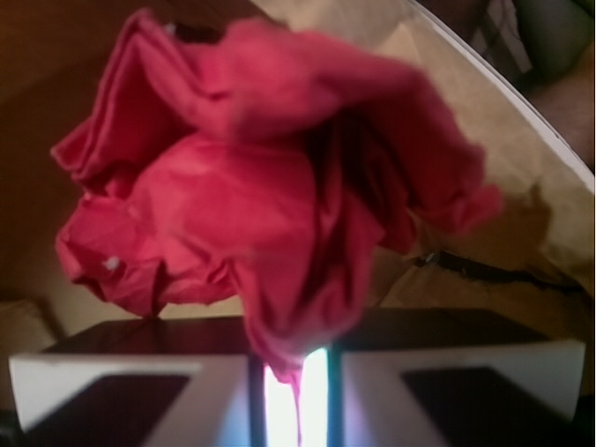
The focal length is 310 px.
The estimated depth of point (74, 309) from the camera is 168 mm.
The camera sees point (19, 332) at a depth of 165 mm.
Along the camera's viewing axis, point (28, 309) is 167 mm out.
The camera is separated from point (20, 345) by 164 mm.
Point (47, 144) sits 158 mm from the camera.
